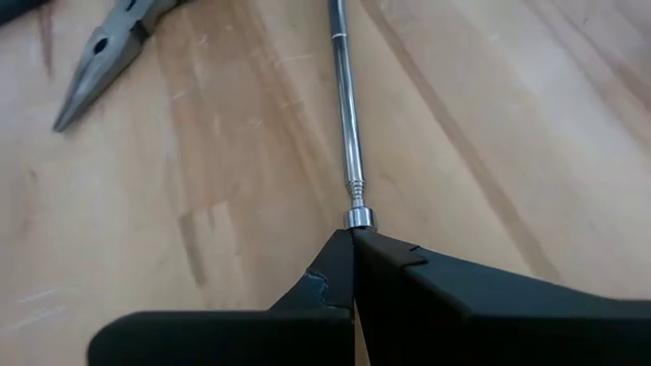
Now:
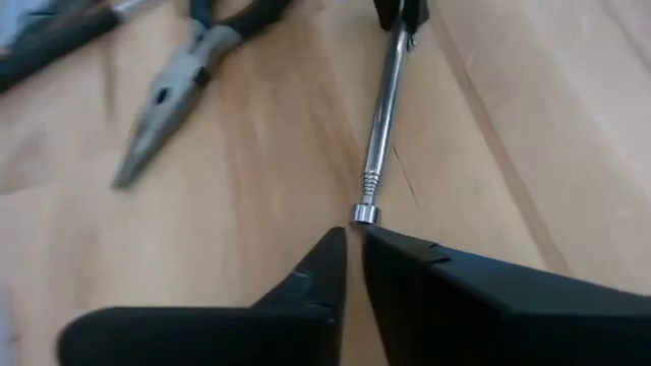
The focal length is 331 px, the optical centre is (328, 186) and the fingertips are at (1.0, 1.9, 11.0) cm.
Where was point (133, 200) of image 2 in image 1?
[74, 145]
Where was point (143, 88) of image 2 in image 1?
[83, 44]
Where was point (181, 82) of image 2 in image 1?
[119, 34]
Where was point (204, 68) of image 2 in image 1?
[141, 21]
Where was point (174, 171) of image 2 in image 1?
[115, 120]
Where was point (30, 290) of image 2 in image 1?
out of view
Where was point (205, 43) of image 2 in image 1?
[142, 2]
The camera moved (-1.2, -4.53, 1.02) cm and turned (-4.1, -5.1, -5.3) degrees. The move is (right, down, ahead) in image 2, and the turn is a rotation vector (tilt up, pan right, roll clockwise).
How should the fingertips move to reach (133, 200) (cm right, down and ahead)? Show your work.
Same point in image 1: (74, 145)
Lens distortion: small
Corrected for the turn = (74, 145) rotated by (4.1, 5.1, 5.3) degrees = (120, 103)
Shift in y = 103 - 200 = -97 px
Pixels from centre = 103 - 186 = -83 px
Depth = (focal length * move down - pixels from centre * move ahead) / shift = (331 * (-4.53) - (-83) * 1.02) / (-97) = (-1499.43 - (-84.66)) / (-97) = -1414.77 / (-97) = 14.6 cm
Right of the camera = (x - centre x) * depth / focal length = (133 - 328) * 14.6 / 331 = -8.6 cm
Down from the camera = (y - centre y) * depth / focal length = (200 - 186) * 14.6 / 331 = 0.6 cm
From the fingertips = (right, down, depth) - fingertips = (-8.6, 0.6, 14.6) - (1.0, 1.9, 11.0) = (-9.6, -1.3, 3.6) cm
Would closing now pinch that exact spot? no
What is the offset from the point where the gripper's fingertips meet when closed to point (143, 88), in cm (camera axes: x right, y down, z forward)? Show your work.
Same point in image 1: (83, 44)
Lens distortion: small
Corrected for the turn = (83, 44) rotated by (4.1, 5.1, 5.3) degrees = (133, 4)
Shift in y = 4 - 88 = -84 px
Pixels from centre = 4 - 186 = -182 px
Depth = (focal length * move down - pixels from centre * move ahead) / shift = (331 * (-4.53) - (-182) * 1.02) / (-84) = (-1499.43 - (-185.64)) / (-84) = -1313.79 / (-84) = 15.6 cm
Right of the camera = (x - centre x) * depth / focal length = (143 - 328) * 15.6 / 331 = -8.7 cm
Down from the camera = (y - centre y) * depth / focal length = (88 - 186) * 15.6 / 331 = -4.6 cm
From the fingertips = (right, down, depth) - fingertips = (-8.7, -4.6, 15.6) - (1.0, 1.9, 11.0) = (-9.7, -6.5, 4.6) cm
Would closing now pinch that exact spot? no
